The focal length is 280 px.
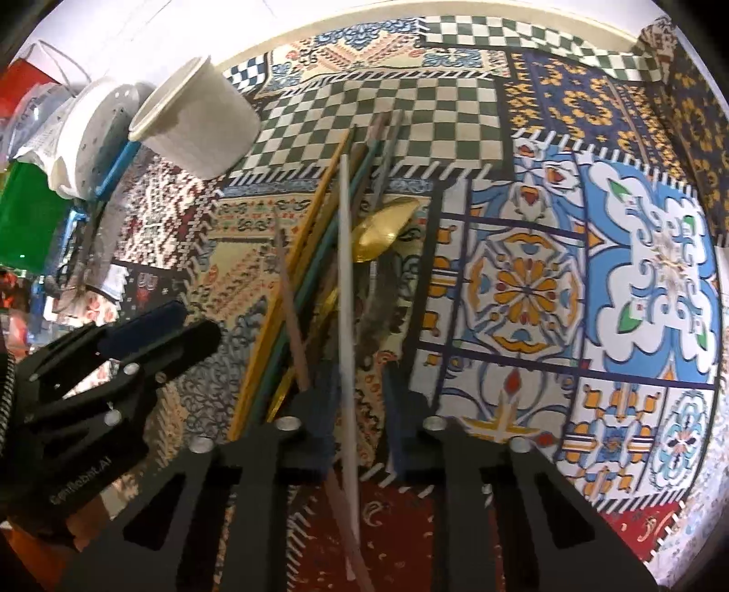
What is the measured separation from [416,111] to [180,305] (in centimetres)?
19.4

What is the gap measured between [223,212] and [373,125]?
0.422 feet

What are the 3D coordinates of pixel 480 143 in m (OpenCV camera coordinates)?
(0.073, -0.092, 0.135)

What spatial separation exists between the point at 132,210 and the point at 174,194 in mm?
126

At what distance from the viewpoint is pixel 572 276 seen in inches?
4.18

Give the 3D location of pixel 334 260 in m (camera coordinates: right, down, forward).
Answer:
(-0.012, -0.021, 0.145)

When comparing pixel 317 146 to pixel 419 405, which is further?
pixel 317 146

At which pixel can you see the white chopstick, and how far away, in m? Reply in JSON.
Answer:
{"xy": [345, 273], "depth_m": 0.123}

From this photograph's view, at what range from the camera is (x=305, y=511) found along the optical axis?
0.125m

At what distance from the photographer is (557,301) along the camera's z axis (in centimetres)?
10.7

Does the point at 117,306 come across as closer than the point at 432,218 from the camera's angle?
No

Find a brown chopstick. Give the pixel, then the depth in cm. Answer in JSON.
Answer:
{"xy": [292, 319], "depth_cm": 13.6}

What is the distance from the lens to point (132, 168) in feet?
0.900

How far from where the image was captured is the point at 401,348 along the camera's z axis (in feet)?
0.423

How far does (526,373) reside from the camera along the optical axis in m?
0.106

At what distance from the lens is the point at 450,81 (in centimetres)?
15.3

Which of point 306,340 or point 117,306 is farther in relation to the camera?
point 117,306

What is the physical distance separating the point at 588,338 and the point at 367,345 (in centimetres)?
11.0

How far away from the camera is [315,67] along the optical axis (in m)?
0.206
